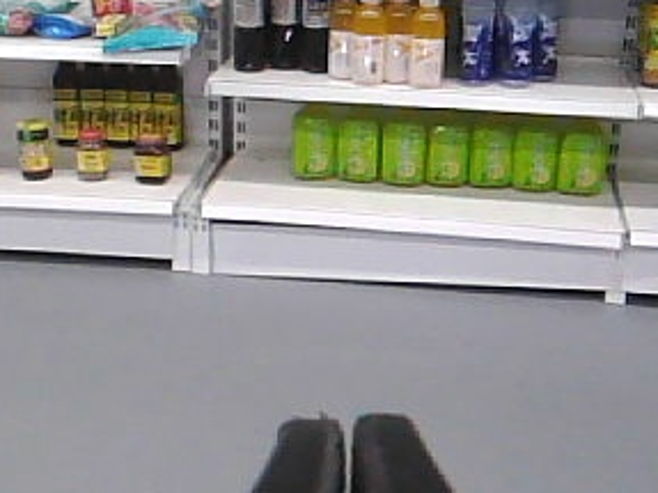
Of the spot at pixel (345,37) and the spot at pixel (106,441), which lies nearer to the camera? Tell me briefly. The spot at pixel (106,441), by the look of it.
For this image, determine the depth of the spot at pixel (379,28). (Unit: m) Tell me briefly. The depth is 2.24 metres.
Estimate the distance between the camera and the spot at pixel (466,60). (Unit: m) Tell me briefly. About 2.29 metres.
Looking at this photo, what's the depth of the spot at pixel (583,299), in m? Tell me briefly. It's roughly 2.32 metres from the lens.
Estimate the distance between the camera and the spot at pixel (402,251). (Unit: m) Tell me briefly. 2.33 metres from the camera.
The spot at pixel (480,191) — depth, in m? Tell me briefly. It's roughly 2.45 metres from the lens.
